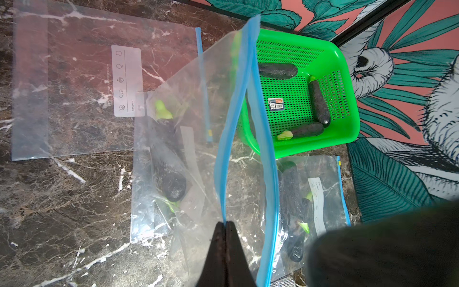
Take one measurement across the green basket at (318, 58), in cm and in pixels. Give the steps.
Actual size: about 27.5 cm
Edge pixels: (296, 35), (319, 148)
Apparent size = sqrt((319 - 296)^2 + (148 - 35)^2) = 115 px
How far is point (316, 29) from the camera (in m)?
0.608
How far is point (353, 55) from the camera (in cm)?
62.6
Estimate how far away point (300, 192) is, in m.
0.415
